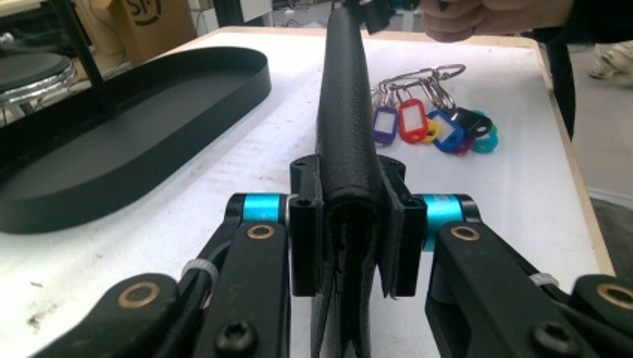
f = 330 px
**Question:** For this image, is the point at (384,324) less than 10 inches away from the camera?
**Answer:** yep

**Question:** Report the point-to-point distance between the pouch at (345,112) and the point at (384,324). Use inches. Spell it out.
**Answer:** four inches

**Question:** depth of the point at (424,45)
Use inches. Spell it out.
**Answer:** eighteen inches

